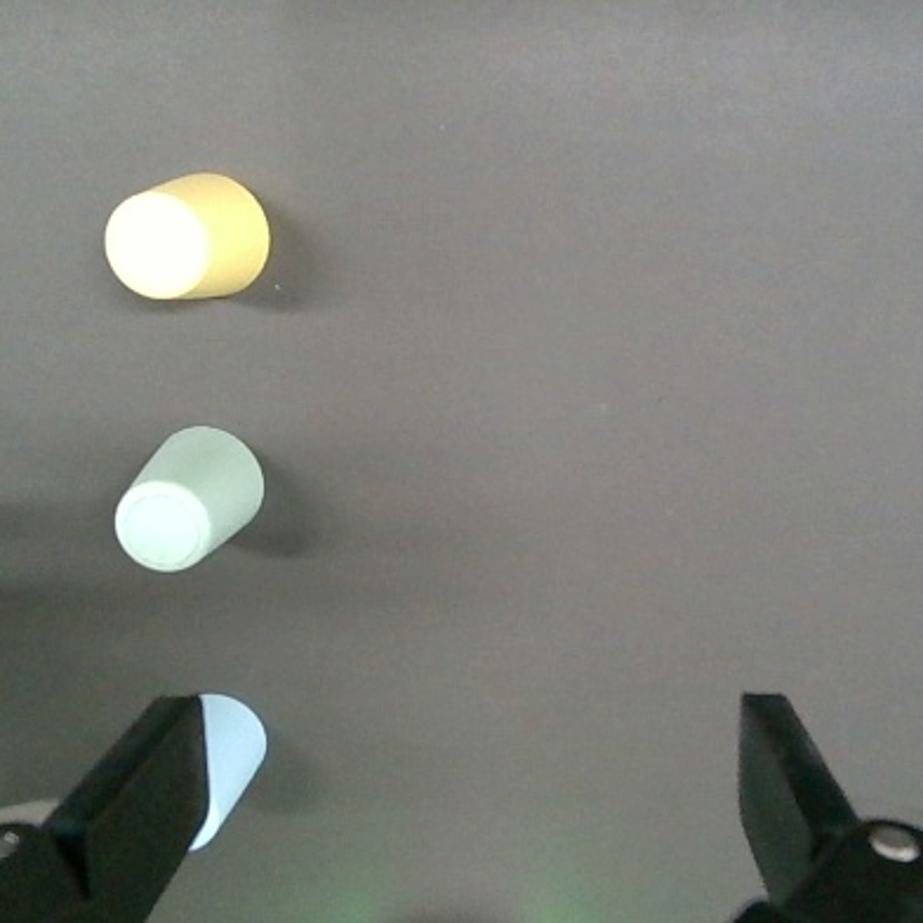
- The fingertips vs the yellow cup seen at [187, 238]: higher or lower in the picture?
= lower
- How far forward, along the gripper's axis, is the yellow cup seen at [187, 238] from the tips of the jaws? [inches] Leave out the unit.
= 13.2
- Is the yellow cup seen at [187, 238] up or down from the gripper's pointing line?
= up
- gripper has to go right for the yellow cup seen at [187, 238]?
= no
